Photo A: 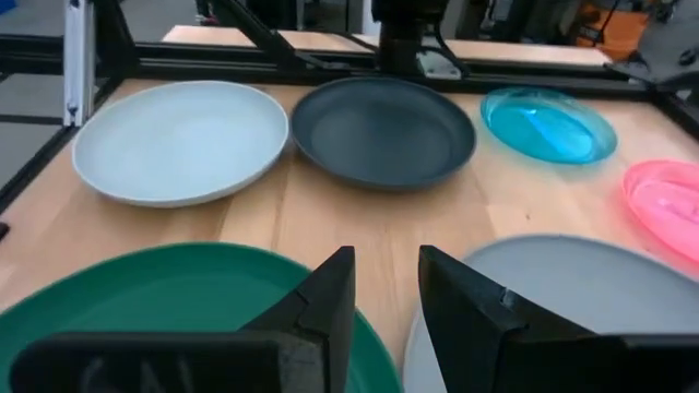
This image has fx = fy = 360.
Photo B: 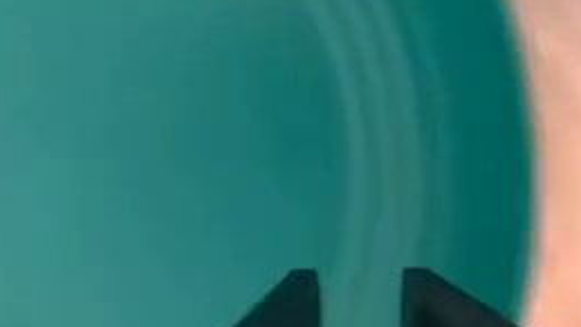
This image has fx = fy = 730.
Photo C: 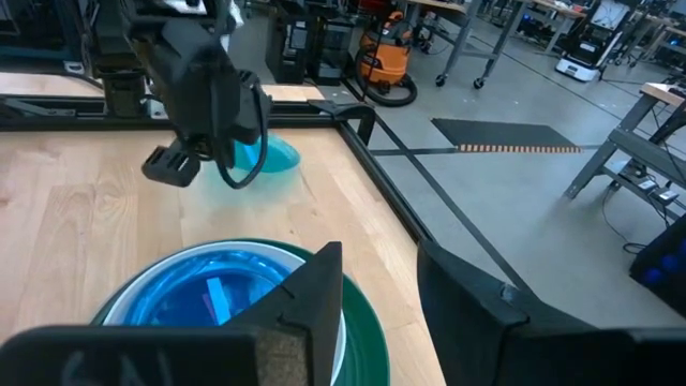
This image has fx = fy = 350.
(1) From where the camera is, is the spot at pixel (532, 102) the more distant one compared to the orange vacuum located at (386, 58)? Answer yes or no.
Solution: yes
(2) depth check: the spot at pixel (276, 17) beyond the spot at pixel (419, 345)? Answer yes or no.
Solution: yes
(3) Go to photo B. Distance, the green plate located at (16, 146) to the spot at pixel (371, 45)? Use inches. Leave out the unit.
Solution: 3.4
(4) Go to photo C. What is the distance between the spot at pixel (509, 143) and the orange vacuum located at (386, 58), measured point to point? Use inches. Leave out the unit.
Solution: 52.9
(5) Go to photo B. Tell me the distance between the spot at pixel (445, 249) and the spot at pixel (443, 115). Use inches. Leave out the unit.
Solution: 1.2
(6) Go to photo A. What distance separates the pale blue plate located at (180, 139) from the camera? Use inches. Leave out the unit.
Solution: 14.6
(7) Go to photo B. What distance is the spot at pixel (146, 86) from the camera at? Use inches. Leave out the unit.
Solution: 6.6
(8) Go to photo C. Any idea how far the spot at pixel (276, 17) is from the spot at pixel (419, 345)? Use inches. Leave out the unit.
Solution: 124.1
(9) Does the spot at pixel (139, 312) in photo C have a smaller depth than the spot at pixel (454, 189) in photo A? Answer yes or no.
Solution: yes
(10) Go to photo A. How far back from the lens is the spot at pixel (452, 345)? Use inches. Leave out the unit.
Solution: 3.1
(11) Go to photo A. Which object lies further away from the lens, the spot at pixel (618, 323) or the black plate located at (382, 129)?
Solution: black plate located at (382, 129)
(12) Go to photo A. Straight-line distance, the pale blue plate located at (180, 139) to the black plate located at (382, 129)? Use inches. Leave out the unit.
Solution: 8.5
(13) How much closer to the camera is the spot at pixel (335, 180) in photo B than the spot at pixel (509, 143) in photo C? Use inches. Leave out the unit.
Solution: 114.2
